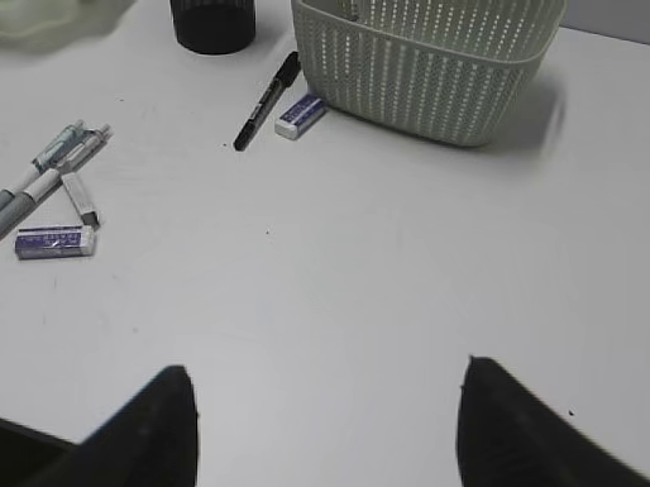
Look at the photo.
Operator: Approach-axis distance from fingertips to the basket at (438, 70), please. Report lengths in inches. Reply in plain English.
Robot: The approach depth from the fingertips to the basket at (438, 70) is about 14.9 inches.
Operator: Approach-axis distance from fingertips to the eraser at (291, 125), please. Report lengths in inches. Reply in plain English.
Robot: The approach depth from the fingertips to the eraser at (291, 125) is about 16.5 inches.
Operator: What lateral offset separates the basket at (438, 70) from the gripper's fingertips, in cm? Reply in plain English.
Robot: The left/right gap between the gripper fingers and the basket at (438, 70) measures 8.6 centimeters right.
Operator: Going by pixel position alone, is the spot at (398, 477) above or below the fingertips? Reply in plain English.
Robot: In the frame, the spot at (398, 477) is below the fingertips.
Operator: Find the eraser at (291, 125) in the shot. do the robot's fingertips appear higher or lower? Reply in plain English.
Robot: The robot's fingertips are lower in the shot.
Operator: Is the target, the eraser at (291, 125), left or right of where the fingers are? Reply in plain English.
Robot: From the hand's current position, the eraser at (291, 125) is to the left.
